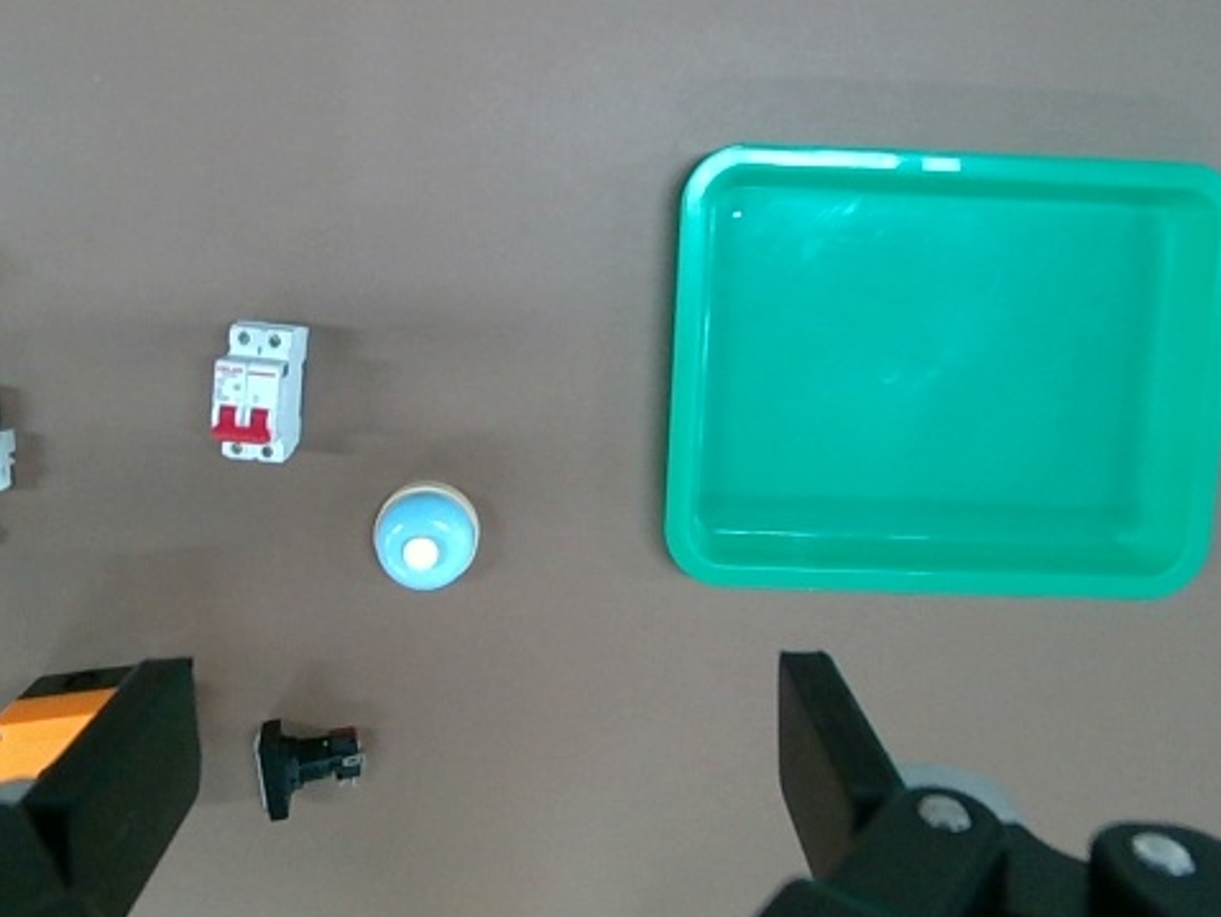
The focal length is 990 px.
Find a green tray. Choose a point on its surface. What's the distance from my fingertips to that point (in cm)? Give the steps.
Where the fingertips would meet: at (487, 673), depth ≈ 16.4 cm
Green tray: at (951, 366), depth ≈ 61.2 cm
Ahead = object depth − fingertip depth = 61.2 − 16.4 = 44.8 cm
Right of the fingertips ≈ 25.8 cm
Down from the fingertips ≈ -2.7 cm
Total distance = √(ahead² + right² + down²) = √(44.8² + 25.8² + (-2.7)²) = 51.8 cm
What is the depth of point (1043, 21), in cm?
59.0
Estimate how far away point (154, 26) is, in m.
0.585
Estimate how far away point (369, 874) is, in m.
0.647
